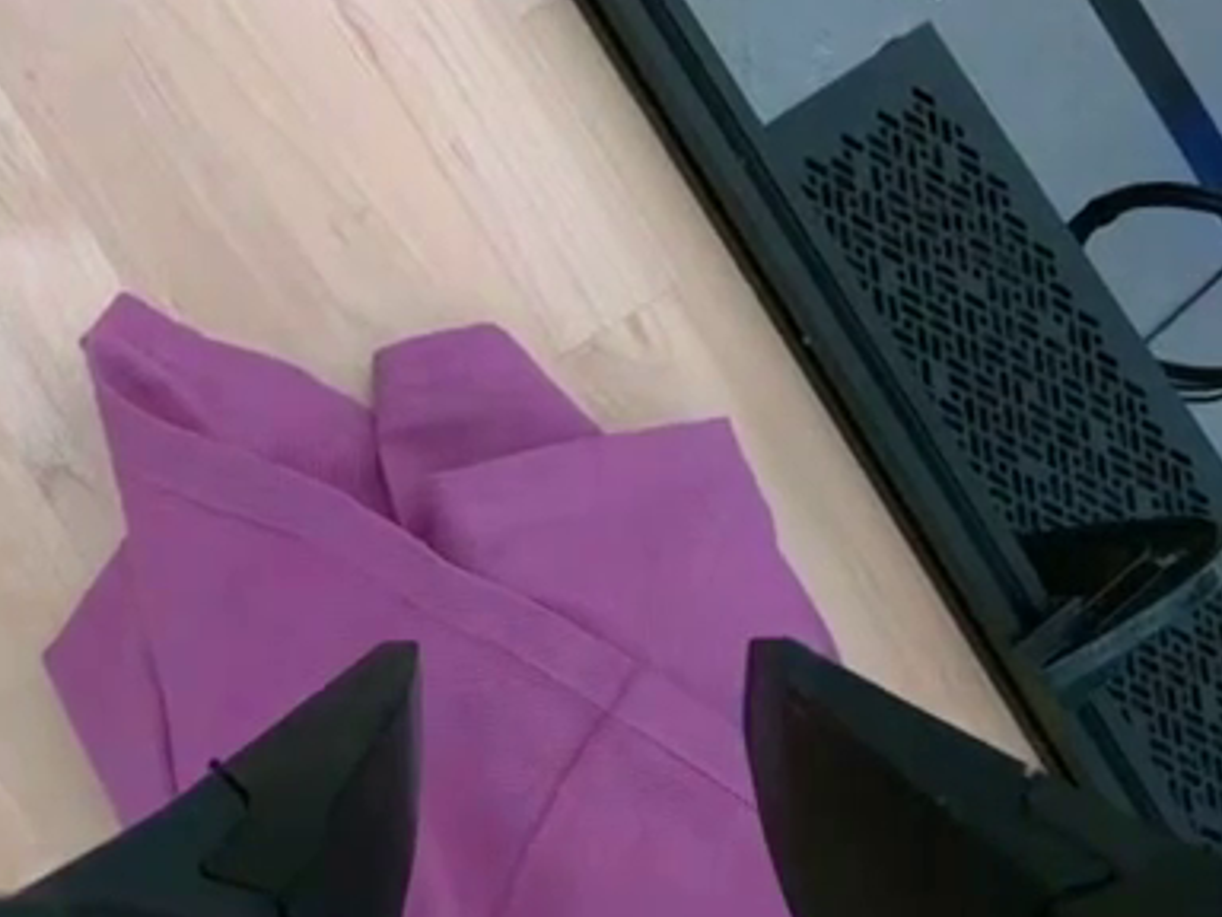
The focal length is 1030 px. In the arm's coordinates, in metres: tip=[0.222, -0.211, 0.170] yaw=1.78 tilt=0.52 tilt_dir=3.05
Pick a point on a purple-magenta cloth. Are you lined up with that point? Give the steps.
Purple-magenta cloth: at (478, 628)
Going straight down, the gripper lands at: (411, 662)
Gap right in the image ≈ 0.012 m
Gap up in the image ≈ 0.009 m
Image right, in the arm's axes = (cos(yaw), sin(yaw)) = (cos(1.78), sin(1.78)) = (-0.208, 0.978)
Image up, in the arm's axes = (-sin(yaw), cos(yaw)) = (-0.978, -0.208)
Move = gap right × image right + gap up × image up = 0.012 × (-0.208, 0.978) + 0.009 × (-0.978, -0.208) = (-0.011, 0.010) m
Target = tip + move = (0.222, -0.211) + (-0.011, 0.010) = (0.211, -0.201) m
Length of the move = √((-0.011)² + 0.010²) = 0.015 m
Lined up (within 0.02 m)? 0.015 < 0.02, so yes
